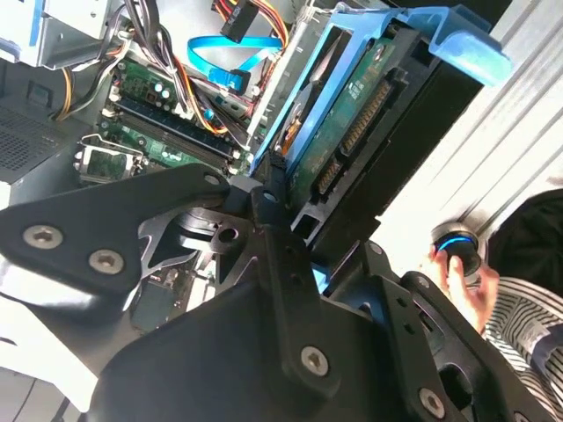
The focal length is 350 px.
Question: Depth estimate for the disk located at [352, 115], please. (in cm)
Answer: 11.9

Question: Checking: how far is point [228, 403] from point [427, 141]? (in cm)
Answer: 9.1

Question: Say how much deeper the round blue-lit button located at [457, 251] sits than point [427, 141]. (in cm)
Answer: 36.2

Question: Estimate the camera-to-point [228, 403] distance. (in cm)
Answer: 5.8

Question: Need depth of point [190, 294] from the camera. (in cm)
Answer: 48.4

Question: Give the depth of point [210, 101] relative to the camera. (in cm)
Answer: 33.6

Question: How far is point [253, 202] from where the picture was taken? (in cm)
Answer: 11.3

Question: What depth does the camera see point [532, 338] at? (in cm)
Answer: 68.3

